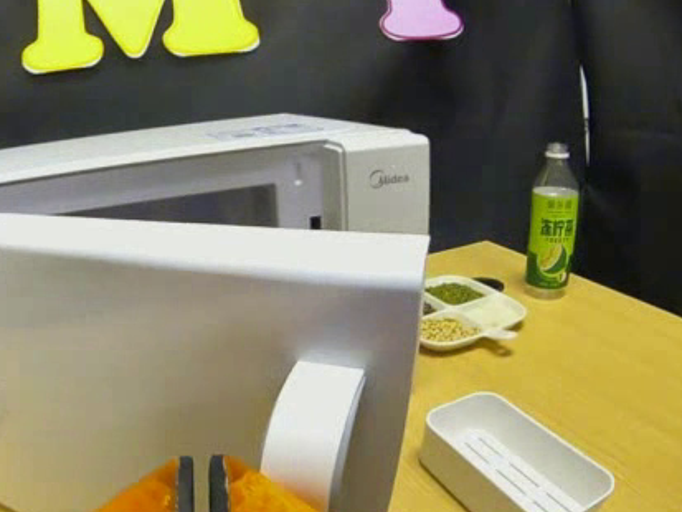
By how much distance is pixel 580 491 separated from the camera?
299 millimetres

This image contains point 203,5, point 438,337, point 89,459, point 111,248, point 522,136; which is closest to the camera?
point 111,248

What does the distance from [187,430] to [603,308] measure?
572 millimetres

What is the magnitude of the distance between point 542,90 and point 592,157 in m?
0.179

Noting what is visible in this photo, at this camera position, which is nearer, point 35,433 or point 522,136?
point 35,433

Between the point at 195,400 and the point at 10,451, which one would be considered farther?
the point at 10,451

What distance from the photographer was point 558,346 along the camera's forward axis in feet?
1.711

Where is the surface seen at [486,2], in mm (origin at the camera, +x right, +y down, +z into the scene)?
(297, -514, 850)

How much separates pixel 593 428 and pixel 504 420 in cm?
9.0

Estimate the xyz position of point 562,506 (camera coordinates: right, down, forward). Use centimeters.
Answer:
(16.1, 18.7, 30.0)

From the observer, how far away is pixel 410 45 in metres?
0.827

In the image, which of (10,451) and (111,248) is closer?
(111,248)

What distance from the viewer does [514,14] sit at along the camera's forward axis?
86.4 cm

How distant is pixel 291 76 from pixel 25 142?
401 mm

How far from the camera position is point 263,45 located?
0.720m

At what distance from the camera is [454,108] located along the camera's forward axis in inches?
34.96

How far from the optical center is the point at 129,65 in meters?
0.625

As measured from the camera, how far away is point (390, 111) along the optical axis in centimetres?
84.4

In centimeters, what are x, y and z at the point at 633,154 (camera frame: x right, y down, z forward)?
(59.8, -21.5, 92.5)

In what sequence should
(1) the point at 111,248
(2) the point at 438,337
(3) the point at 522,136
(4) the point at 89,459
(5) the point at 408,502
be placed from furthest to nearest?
(3) the point at 522,136 → (2) the point at 438,337 → (5) the point at 408,502 → (4) the point at 89,459 → (1) the point at 111,248

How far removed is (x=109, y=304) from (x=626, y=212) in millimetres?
1048

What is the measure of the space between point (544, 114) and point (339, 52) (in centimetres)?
42.3

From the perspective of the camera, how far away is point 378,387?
0.147 m
